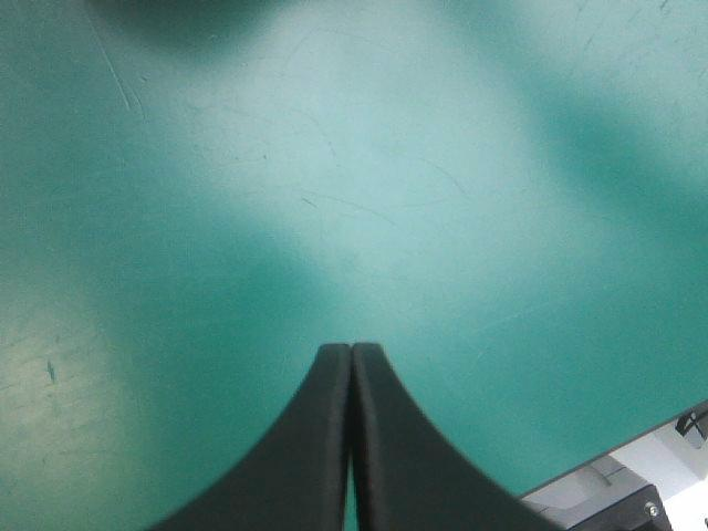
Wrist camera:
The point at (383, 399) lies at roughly 9.1 cm from the camera.
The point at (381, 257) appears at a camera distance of 29.1 cm.
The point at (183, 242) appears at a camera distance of 27.6 cm.
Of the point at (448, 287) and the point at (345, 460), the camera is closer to the point at (345, 460).
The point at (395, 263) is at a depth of 29.3 cm.
